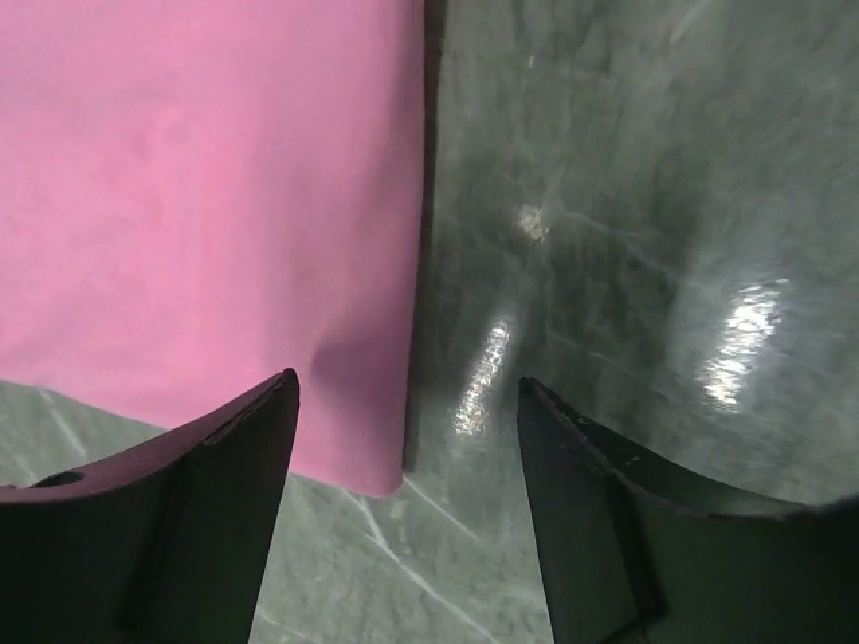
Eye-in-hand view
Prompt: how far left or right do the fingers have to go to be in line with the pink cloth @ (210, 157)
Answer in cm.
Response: Should be 6.7 centimetres left.

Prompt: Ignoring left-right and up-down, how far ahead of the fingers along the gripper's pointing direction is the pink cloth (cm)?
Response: Roughly 7.0 centimetres ahead of the tips.

